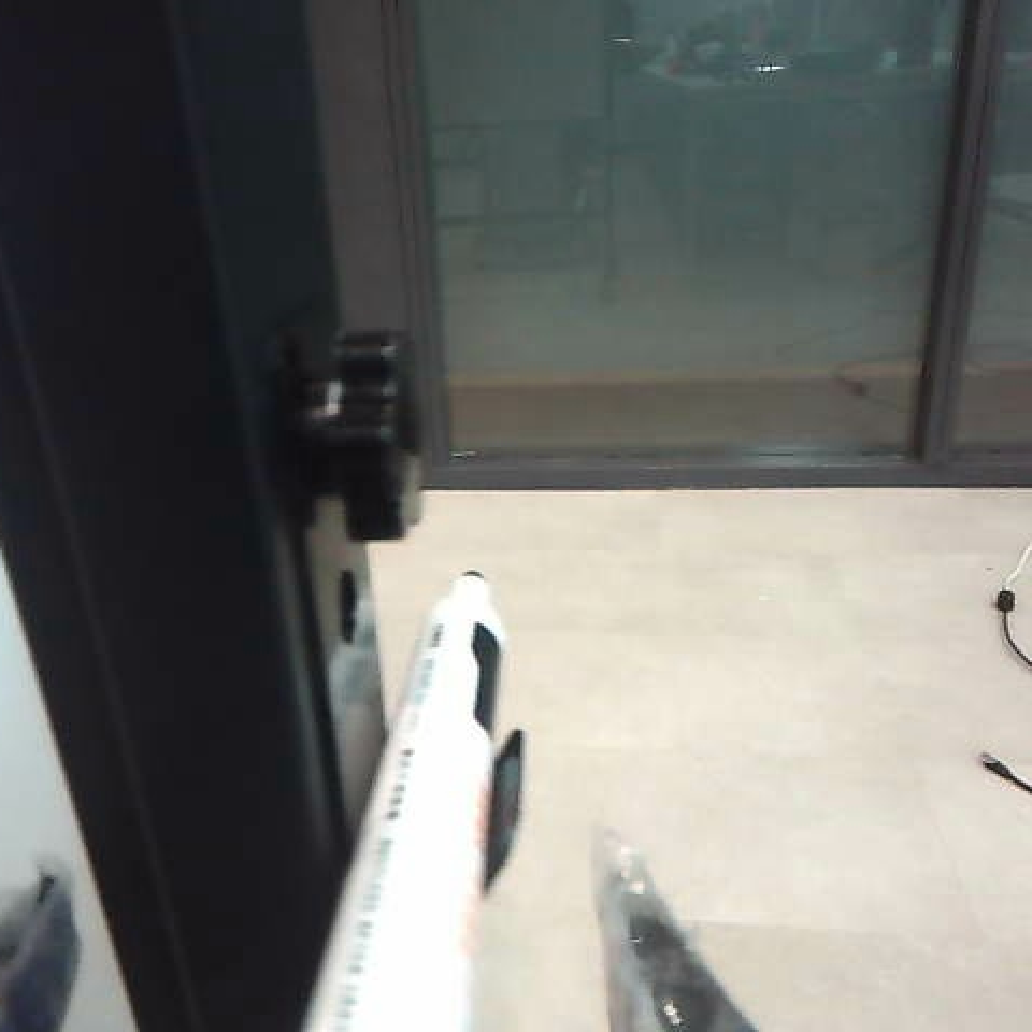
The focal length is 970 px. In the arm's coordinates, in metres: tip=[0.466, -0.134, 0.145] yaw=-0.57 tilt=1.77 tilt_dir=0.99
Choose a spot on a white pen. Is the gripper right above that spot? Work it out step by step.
White pen: at (428, 820)
Spot straight below the gripper: (338, 919)
Error right in the picture ≈ 0.009 m
Error up in the picture ≈ 0.014 m
Picture right, in the arm's axes = (cos(yaw), sin(yaw)) = (cos(-0.57), sin(-0.57)) = (0.842, -0.540)
Picture up, in the arm's axes = (-sin(yaw), cos(yaw)) = (0.540, 0.842)
Move = error right × picture right + error up × picture up = 0.009 × (0.842, -0.540) + 0.014 × (0.540, 0.842) = (0.015, 0.007) m
Goal = tip + move = (0.466, -0.134) + (0.015, 0.007) = (0.481, -0.127) m
Length of the move = √(0.015² + 0.007²) = 0.017 m
Lined up (within 0.02 m)? 0.017 < 0.02, so yes
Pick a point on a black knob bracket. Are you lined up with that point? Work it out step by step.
Black knob bracket: at (362, 431)
Spot straight below the gripper: (338, 919)
Error right in the picture ≈ 0.005 m
Error up in the picture ≈ 0.015 m
Picture right, in the arm's axes = (cos(yaw), sin(yaw)) = (cos(-0.57), sin(-0.57)) = (0.842, -0.540)
Picture up, in the arm's axes = (-sin(yaw), cos(yaw)) = (0.540, 0.842)
Move = error right × picture right + error up × picture up = 0.005 × (0.842, -0.540) + 0.015 × (0.540, 0.842) = (0.012, 0.010) m
Goal = tip + move = (0.466, -0.134) + (0.012, 0.010) = (0.478, -0.124) m
Length of the move = √(0.012² + 0.010²) = 0.016 m
Lined up (within 0.02 m)? 0.016 < 0.02, so yes
